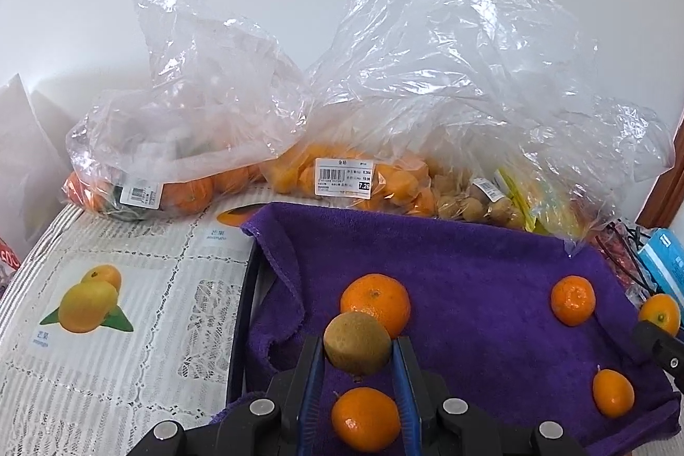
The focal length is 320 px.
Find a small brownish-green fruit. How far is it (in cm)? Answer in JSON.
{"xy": [356, 343], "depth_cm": 11.3}
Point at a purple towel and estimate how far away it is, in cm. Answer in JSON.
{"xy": [466, 277], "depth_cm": 26.2}
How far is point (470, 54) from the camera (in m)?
0.127
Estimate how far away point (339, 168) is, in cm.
29.5
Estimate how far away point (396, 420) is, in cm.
14.1
